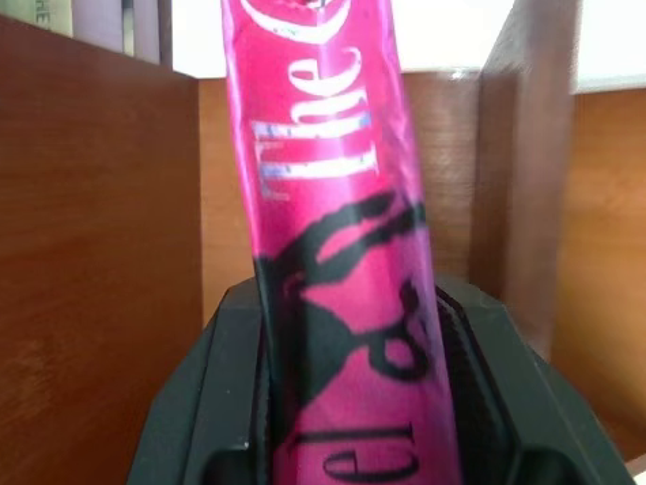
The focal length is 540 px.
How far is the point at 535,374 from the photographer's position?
68 millimetres

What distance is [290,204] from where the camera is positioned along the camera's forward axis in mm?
68

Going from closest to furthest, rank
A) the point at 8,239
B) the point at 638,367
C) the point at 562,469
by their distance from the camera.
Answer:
the point at 562,469 → the point at 8,239 → the point at 638,367

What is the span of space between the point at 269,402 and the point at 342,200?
1.07 inches

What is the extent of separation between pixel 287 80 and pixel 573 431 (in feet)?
0.179

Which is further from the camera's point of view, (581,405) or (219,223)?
(219,223)

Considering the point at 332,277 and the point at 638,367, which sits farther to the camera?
the point at 638,367

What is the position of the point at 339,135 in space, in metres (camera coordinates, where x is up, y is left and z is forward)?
(0.014, -0.002, 0.068)

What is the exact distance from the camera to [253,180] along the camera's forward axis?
69 millimetres

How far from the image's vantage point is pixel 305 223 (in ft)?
0.220

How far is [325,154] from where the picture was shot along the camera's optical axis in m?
0.068

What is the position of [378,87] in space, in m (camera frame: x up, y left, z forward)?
(0.020, -0.007, 0.070)

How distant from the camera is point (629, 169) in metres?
0.274

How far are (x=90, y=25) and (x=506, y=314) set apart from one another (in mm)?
212

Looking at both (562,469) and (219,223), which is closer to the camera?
(562,469)

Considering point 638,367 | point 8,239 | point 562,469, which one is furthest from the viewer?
point 638,367

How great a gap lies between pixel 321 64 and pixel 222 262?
230 mm

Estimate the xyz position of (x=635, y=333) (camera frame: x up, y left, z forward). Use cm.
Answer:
(-4.8, -16.3, 28.4)

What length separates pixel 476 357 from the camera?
0.233 feet

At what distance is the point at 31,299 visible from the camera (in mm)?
173

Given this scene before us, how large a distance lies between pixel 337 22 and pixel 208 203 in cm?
22.7

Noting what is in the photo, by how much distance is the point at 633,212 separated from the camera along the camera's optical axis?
0.907 feet
